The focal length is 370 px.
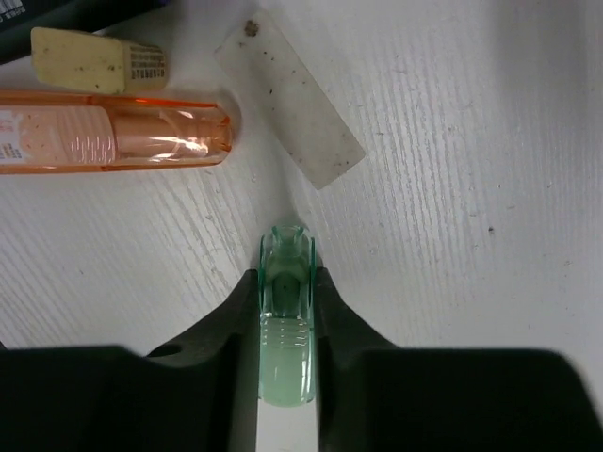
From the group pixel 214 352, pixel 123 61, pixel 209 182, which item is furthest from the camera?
pixel 209 182

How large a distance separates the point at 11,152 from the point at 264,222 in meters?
0.085

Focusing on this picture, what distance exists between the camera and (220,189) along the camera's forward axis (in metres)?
0.137

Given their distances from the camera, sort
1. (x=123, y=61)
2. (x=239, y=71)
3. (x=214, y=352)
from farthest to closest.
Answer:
(x=239, y=71) → (x=123, y=61) → (x=214, y=352)

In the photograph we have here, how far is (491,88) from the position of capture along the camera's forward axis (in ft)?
0.404

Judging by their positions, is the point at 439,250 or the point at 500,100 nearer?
the point at 500,100

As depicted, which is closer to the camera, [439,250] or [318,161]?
[318,161]

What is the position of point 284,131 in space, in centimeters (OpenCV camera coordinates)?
(-0.6, -3.2, 12.3)

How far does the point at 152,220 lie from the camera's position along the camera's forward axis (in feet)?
0.463

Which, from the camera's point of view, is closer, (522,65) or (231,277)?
(522,65)

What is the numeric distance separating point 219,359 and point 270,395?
92mm

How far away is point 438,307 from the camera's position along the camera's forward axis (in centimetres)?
15.9

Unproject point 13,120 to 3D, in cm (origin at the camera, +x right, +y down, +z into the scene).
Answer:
(-8.9, -3.3, 11.3)

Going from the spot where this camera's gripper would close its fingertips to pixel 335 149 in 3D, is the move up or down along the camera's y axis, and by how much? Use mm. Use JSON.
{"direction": "up", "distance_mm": 46}

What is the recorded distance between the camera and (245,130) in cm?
12.8

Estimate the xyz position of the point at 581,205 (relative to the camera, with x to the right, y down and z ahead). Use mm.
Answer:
(106, -9, 140)

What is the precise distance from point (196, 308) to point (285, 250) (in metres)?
0.052

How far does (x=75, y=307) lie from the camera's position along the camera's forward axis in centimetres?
15.7

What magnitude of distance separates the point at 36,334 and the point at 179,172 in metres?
0.104

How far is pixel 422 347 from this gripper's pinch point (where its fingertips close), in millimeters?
71

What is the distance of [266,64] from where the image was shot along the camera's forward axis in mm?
114

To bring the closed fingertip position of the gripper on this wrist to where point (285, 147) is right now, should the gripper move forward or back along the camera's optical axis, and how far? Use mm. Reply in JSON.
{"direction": "back", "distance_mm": 24}

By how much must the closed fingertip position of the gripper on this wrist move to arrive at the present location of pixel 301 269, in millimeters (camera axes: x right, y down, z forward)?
(5, -4, -14)

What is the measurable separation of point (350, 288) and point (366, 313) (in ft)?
0.049

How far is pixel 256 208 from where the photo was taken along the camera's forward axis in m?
0.140

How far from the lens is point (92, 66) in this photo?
0.297 ft

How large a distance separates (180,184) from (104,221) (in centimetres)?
3.5
